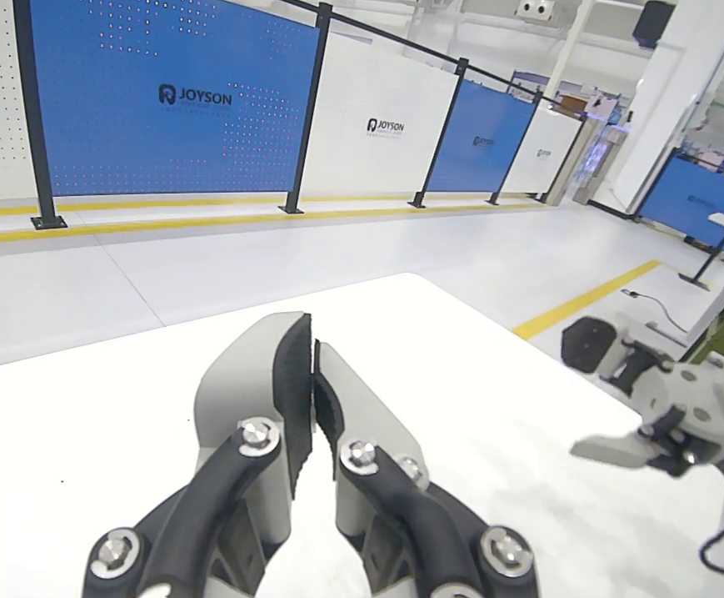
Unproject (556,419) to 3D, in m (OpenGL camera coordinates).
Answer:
(0.265, -0.163, -0.546)

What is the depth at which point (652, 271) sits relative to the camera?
3971mm

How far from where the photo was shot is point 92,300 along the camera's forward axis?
1394mm

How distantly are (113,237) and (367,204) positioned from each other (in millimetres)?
1999

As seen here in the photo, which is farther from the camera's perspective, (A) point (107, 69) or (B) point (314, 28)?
(B) point (314, 28)

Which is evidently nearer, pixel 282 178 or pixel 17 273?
pixel 17 273

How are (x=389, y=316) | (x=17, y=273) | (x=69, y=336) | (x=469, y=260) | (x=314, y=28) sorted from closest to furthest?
1. (x=389, y=316)
2. (x=69, y=336)
3. (x=17, y=273)
4. (x=314, y=28)
5. (x=469, y=260)

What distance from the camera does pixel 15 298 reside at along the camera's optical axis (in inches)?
50.41

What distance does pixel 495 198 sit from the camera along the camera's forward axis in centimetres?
459.8

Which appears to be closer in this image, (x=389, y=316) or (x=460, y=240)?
(x=389, y=316)

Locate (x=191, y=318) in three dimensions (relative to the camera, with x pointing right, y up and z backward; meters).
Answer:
(-0.656, -0.070, -1.486)

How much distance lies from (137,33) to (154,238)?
34.31 inches

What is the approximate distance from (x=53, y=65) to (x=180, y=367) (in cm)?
185.3

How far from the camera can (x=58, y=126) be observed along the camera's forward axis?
1664 millimetres

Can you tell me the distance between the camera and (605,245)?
428.7 cm

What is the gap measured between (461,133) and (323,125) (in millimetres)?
1581

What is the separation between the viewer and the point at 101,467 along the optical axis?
0.306 m

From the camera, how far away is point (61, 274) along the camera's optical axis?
1463 millimetres

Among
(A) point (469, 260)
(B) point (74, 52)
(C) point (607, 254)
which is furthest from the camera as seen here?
(C) point (607, 254)

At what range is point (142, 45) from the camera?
177.1 centimetres

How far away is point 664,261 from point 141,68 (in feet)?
16.345

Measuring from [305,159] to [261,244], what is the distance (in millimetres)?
851

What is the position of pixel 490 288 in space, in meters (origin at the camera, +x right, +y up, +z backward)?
(0.798, 0.063, -2.592)
